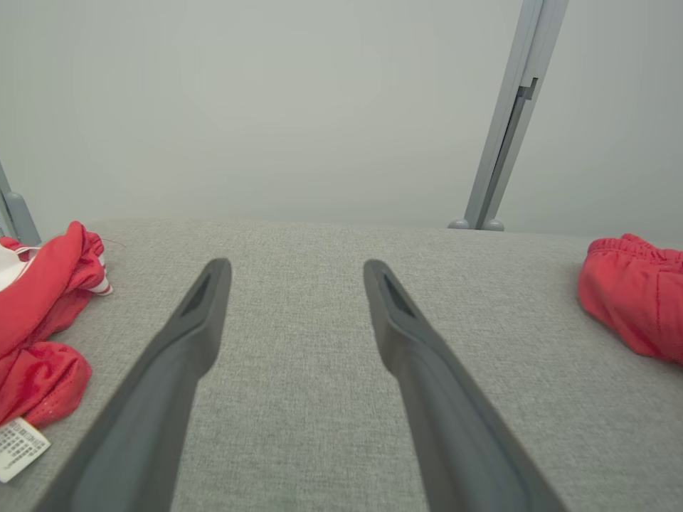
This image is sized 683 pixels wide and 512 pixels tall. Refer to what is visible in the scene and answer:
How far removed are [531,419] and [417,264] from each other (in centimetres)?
15.6

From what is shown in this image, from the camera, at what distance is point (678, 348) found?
230 millimetres

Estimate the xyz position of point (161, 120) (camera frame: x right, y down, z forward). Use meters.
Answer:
(-0.334, -0.252, 0.608)

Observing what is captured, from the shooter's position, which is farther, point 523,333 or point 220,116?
point 220,116

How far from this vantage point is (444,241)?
0.379 meters

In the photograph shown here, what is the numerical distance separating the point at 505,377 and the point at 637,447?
68mm

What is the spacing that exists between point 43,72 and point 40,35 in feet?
0.203

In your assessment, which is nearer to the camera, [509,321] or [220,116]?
[509,321]

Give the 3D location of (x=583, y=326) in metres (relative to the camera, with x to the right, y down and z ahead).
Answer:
(0.176, 0.051, 0.269)

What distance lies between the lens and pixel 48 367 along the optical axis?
18.4cm

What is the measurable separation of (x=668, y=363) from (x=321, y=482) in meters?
0.239

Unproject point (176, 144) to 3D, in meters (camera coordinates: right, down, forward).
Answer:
(-0.315, -0.214, 0.632)

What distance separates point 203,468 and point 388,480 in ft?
0.290

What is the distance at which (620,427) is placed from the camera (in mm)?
200

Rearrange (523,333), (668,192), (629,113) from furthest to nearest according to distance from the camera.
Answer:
(668,192), (629,113), (523,333)

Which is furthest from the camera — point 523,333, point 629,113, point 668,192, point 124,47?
point 668,192

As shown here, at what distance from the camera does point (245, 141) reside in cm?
63.0

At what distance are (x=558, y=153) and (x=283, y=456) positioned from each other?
27.37 inches

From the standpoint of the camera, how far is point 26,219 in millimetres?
720

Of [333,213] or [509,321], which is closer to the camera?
[509,321]

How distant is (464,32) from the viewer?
1.781 ft

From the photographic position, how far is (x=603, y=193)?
2.268 ft

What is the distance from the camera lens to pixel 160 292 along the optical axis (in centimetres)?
27.0
